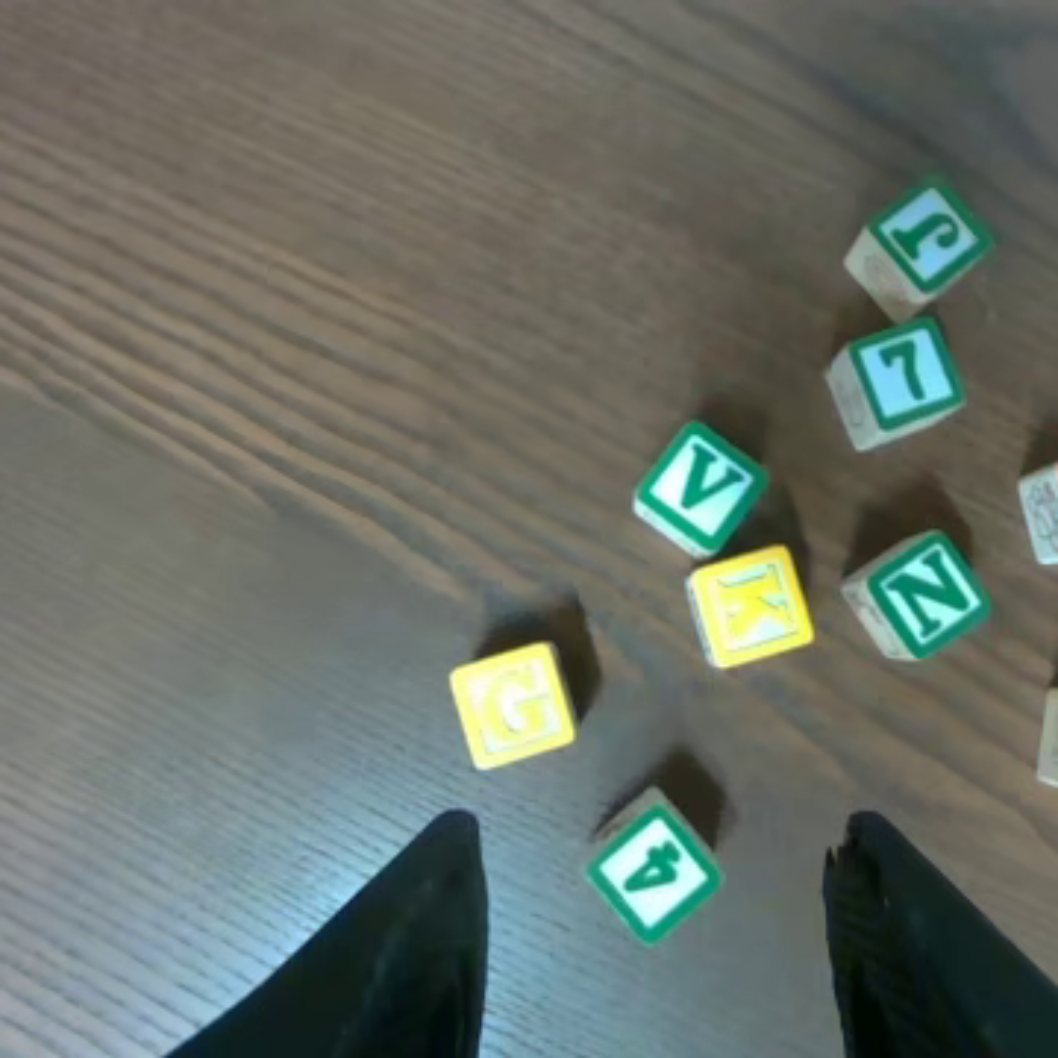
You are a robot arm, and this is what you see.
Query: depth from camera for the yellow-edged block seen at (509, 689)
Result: 277 mm
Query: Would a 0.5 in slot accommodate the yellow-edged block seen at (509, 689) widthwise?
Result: no
